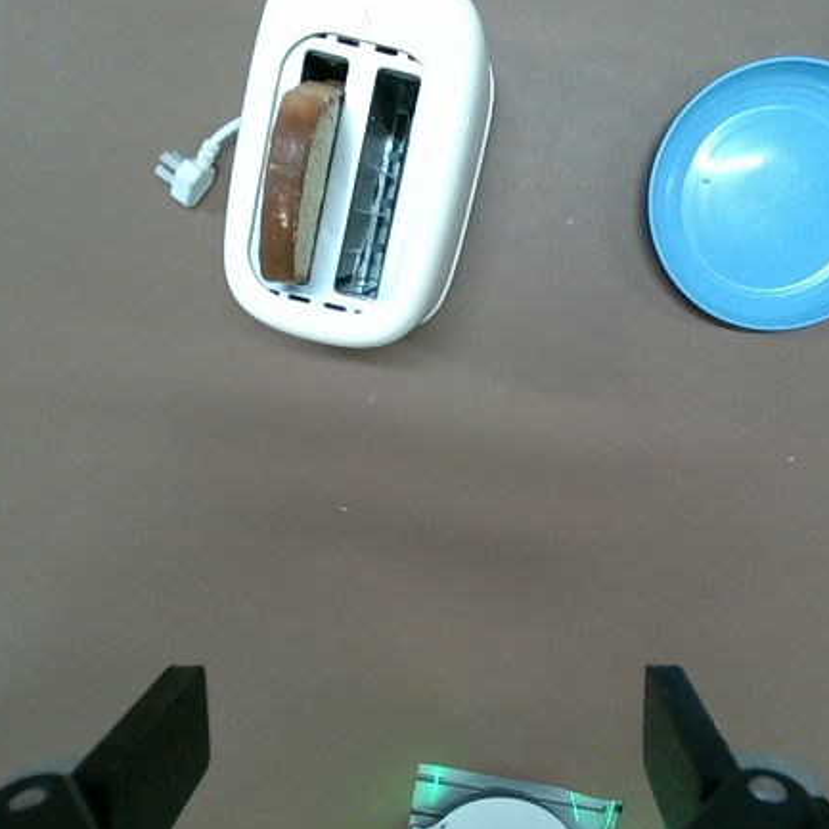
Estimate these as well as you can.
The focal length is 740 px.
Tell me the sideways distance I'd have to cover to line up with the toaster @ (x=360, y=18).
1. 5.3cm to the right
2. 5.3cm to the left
2. 5.3cm to the left
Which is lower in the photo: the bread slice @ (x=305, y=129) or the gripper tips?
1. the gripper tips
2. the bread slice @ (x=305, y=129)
1. the gripper tips
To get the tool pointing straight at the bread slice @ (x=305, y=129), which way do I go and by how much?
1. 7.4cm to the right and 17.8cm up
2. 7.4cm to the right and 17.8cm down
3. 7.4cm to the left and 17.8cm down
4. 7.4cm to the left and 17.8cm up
4. 7.4cm to the left and 17.8cm up
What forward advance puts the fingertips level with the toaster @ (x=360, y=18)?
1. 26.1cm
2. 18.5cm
1. 26.1cm
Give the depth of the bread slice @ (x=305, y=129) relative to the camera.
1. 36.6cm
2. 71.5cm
1. 36.6cm
